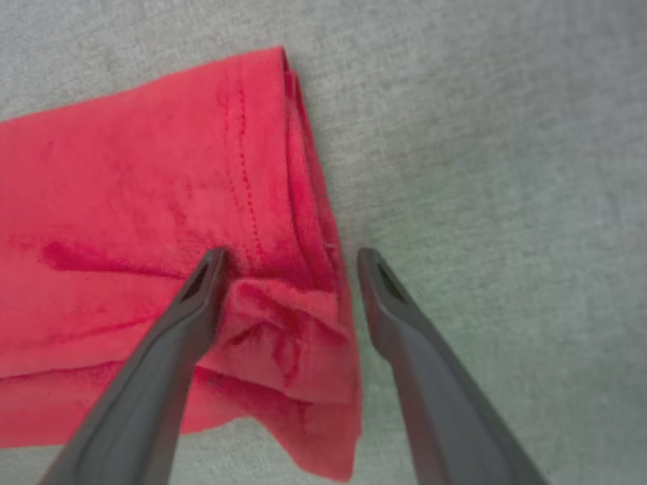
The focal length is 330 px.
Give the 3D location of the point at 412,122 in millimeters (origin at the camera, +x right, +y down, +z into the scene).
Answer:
(26, -35, 100)

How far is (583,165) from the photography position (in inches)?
3.82

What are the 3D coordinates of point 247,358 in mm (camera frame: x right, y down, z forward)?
(-24, 36, 101)

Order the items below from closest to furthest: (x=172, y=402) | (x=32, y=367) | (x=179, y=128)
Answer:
(x=172, y=402)
(x=179, y=128)
(x=32, y=367)

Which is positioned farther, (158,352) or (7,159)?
(7,159)

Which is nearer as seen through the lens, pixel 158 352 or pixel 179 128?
pixel 158 352

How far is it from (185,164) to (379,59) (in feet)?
0.21

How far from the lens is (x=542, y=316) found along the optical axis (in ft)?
0.34

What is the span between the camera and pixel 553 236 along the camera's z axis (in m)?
0.10

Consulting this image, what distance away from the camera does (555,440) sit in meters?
0.11

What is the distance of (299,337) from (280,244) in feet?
0.10

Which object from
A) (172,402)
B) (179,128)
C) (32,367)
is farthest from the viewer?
(32,367)

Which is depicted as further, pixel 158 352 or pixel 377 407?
pixel 377 407

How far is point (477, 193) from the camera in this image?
101mm

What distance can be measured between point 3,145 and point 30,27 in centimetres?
5.6

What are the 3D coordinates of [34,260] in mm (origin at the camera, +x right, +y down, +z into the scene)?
(-102, 6, 104)

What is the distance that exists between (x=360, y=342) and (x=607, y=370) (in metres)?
0.07

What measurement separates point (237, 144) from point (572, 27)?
0.322ft

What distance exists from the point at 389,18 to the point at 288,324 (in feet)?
0.32

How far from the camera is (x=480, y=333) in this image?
0.346 feet

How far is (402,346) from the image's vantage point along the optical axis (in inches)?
2.99

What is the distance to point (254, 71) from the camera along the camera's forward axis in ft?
0.29

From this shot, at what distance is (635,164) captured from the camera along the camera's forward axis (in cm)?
9.6
